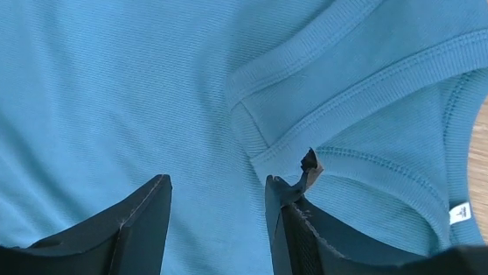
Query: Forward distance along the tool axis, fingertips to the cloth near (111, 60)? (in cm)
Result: Roughly 11.3cm ahead of the tips.
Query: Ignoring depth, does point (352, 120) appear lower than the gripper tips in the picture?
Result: No.
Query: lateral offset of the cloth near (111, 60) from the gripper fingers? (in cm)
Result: 7.5cm to the left to line up with the cloth near (111, 60).
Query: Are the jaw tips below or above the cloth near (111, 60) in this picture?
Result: The jaw tips appear below the cloth near (111, 60) in the picture.
